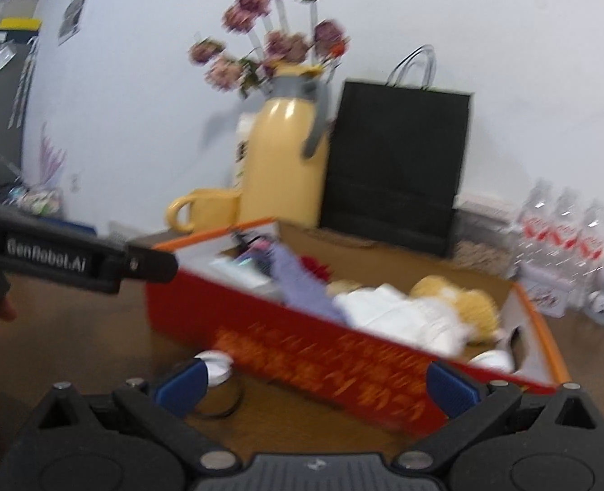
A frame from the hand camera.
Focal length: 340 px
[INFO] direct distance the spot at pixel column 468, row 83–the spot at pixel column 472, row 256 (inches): 14.2
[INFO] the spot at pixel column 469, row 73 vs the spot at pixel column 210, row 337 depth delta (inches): 12.5
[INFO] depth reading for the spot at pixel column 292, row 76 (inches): 19.8
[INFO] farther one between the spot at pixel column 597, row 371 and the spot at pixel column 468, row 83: spot at pixel column 468, row 83
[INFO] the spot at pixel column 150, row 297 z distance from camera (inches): 10.5
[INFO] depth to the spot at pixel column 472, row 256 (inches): 20.0
